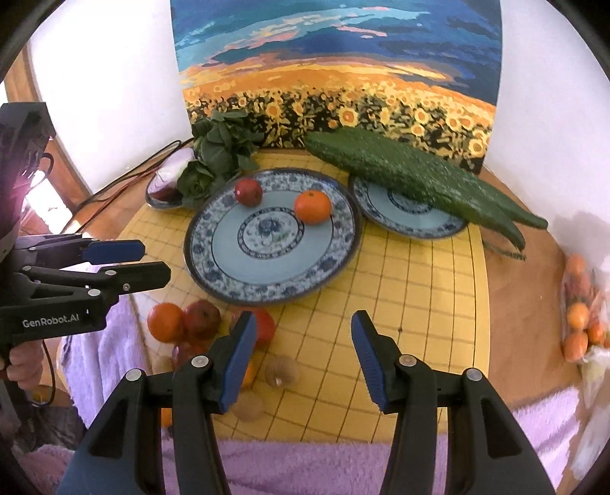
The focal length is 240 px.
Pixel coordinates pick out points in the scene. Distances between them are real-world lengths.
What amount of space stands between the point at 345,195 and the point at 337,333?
0.450 feet

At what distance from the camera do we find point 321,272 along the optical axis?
0.622 ft

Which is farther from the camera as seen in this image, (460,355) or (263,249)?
(263,249)

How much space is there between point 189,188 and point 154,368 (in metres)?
0.202

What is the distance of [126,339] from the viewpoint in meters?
0.167

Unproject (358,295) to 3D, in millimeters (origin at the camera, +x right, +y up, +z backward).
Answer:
(43, -33, -187)

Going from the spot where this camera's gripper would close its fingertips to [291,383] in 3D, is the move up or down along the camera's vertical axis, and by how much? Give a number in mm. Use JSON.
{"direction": "down", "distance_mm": 48}

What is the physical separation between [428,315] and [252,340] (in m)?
0.143

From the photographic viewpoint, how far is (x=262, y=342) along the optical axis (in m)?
0.152

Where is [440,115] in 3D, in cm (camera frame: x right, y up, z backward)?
(18.5, 19.2, -23.9)

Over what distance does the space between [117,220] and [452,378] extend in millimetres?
450

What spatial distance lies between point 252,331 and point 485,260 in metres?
0.235

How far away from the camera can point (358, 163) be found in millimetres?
229

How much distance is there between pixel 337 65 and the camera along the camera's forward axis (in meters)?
0.230

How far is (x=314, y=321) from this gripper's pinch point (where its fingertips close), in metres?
0.052

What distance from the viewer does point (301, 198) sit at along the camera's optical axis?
21.7 cm

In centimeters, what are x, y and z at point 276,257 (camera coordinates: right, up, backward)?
(-2.6, -0.2, -21.1)

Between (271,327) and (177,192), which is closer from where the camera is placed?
(271,327)

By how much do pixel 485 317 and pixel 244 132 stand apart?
1.213 feet

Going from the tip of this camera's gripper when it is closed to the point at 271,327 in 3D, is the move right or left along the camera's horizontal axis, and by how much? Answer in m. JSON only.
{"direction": "left", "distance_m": 0.025}

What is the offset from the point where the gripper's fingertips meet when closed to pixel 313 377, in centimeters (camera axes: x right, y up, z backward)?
(0.5, -5.2, -2.3)

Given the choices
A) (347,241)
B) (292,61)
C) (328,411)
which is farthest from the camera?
(292,61)

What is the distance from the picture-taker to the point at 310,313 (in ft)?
0.597

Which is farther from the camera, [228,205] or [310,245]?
[228,205]

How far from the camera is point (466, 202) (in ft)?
0.596

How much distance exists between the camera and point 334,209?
236mm

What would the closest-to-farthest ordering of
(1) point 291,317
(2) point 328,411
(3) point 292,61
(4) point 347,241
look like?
1. (2) point 328,411
2. (1) point 291,317
3. (4) point 347,241
4. (3) point 292,61
